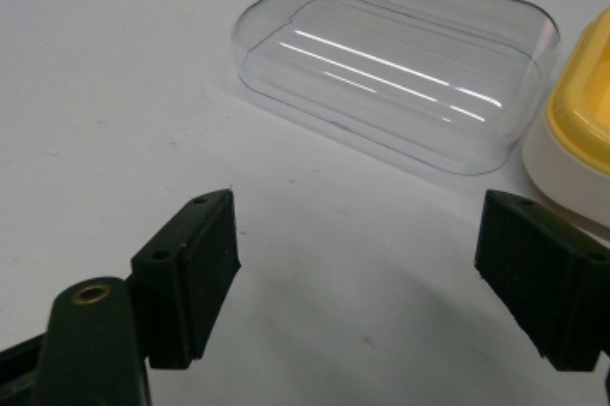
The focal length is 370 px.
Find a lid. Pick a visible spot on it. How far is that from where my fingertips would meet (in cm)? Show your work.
Where the fingertips would meet: at (354, 221), depth ≈ 11.2 cm
Lid: at (422, 74), depth ≈ 17.5 cm
Forward = object depth − fingertip depth = 17.5 − 11.2 = 6.3 cm
Right of the fingertips ≈ 3.7 cm
Down from the fingertips ≈ -6.6 cm
Total distance = √(forward² + right² + down²) = √(6.3² + 3.7² + (-6.6)²) = 9.8 cm
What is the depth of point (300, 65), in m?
0.18
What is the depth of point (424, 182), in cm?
13.9
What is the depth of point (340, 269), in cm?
12.0
